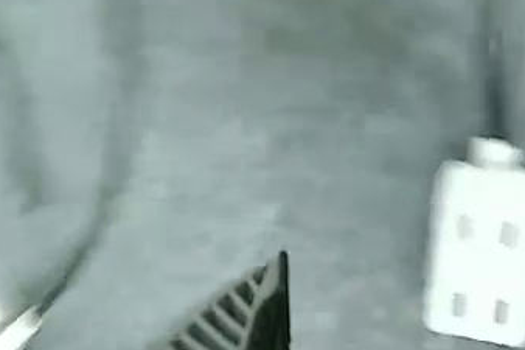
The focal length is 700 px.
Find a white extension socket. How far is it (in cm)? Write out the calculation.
Location: (486, 201)
Endpoints: (480, 339), (495, 139)
Size in the image = sqrt((495 - 480)**2 + (339 - 139)**2) = 201 px
Actual size ~ 6.0 cm
Distance = focal length * actual size / size in the image = 700 * 6.0 / 201 = 20.9 cm
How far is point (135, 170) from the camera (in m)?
0.258
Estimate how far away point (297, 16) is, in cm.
23.5
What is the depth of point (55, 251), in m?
0.270
